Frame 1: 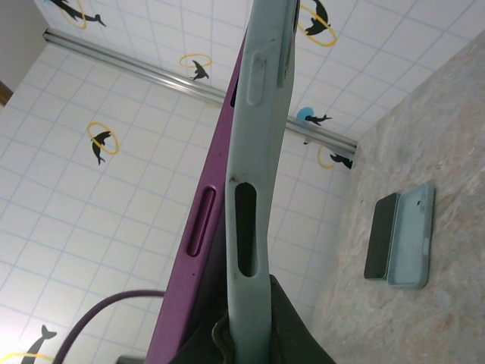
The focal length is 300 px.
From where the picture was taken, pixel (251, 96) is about 0.071 m away.
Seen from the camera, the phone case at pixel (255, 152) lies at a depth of 0.068 m.
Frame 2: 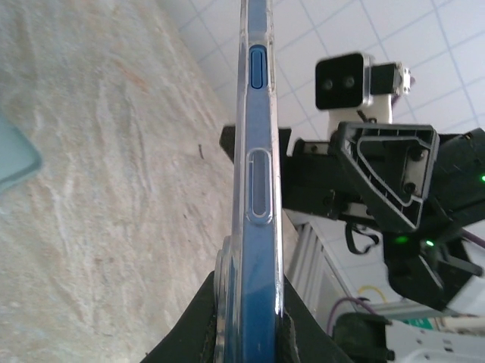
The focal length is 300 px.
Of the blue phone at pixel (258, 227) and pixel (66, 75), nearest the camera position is the blue phone at pixel (258, 227).
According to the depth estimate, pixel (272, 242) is 0.072 m from the camera.
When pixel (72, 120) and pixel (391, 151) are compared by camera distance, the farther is pixel (72, 120).
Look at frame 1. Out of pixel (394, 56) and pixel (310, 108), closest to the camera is pixel (394, 56).
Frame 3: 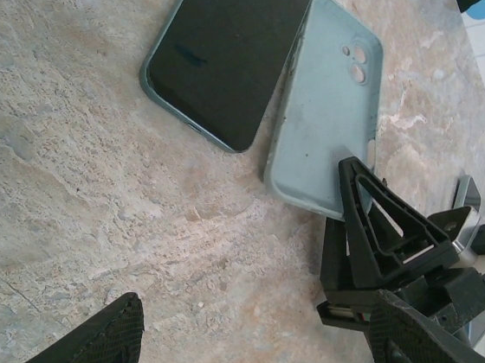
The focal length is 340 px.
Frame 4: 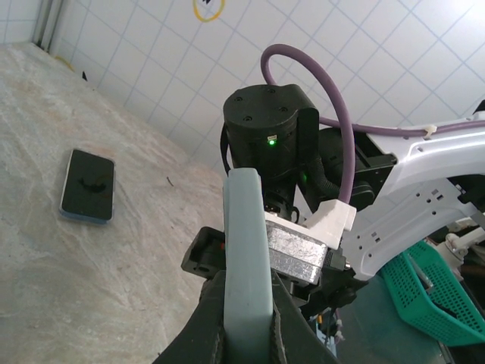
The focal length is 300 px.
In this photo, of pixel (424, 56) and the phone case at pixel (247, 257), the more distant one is pixel (424, 56).
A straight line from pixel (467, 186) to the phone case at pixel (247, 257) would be 0.430 m long.
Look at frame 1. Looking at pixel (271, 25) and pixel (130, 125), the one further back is pixel (130, 125).
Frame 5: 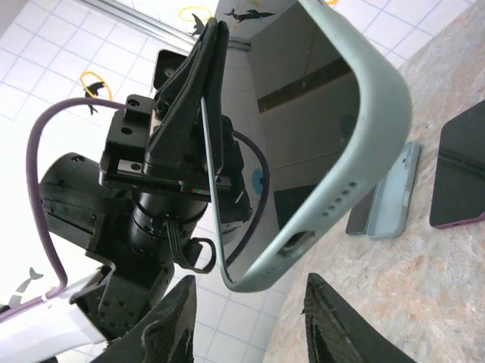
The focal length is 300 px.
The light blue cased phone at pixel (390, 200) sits 0.441 m from the camera.
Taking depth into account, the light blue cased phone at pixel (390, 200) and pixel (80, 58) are 0.837 m apart.
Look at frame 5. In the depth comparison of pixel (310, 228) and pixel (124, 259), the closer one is pixel (310, 228).
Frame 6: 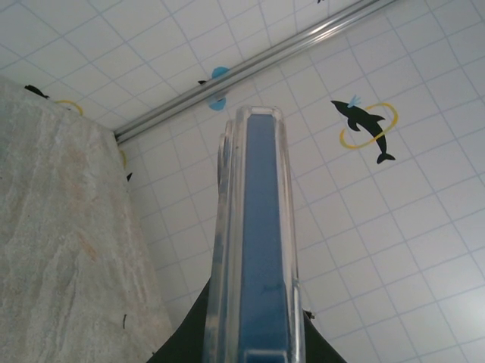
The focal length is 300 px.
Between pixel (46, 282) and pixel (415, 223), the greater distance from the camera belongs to pixel (415, 223).
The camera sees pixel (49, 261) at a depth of 0.417 m.
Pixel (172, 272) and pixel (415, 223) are 0.558 m apart.
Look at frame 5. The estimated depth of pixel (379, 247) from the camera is 0.424 m.
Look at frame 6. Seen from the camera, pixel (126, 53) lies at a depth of 0.567 m.
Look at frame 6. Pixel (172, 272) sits 0.721 m from the camera.
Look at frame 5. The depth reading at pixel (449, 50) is 0.465 m.
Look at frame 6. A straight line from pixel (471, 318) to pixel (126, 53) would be 0.837 m long.
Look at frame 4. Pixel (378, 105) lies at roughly 0.682 m from the camera.
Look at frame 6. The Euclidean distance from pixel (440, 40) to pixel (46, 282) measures 0.876 m.
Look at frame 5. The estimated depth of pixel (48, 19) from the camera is 0.801 m.
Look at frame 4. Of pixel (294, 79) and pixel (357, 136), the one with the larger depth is pixel (294, 79).
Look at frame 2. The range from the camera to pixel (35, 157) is 0.259 m.
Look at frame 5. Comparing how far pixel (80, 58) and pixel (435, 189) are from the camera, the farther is pixel (80, 58).
